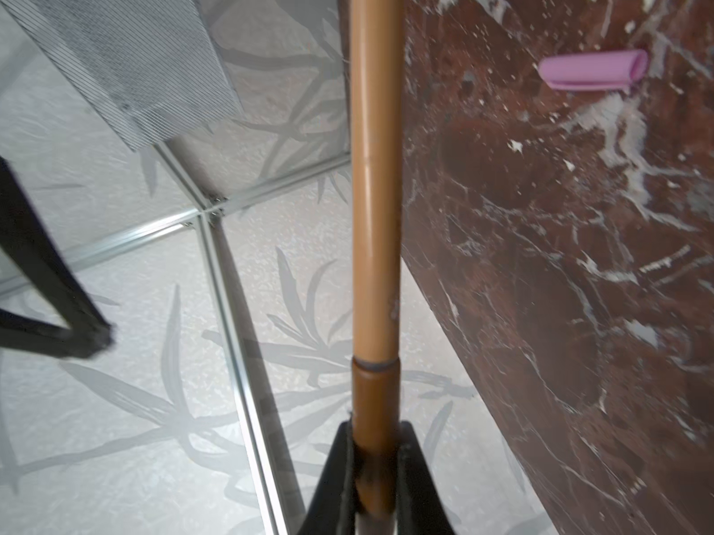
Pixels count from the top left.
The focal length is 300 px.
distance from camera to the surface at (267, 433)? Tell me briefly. Around 564 millimeters.
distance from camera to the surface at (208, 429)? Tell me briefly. Around 575 millimeters.
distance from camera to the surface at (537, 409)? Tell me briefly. Around 357 millimeters.
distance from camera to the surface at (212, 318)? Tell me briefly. Around 667 millimeters.
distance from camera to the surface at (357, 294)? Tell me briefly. Around 69 millimeters.
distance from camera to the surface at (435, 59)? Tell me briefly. Around 296 millimeters.
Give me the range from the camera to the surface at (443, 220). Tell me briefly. Close to 407 millimeters.
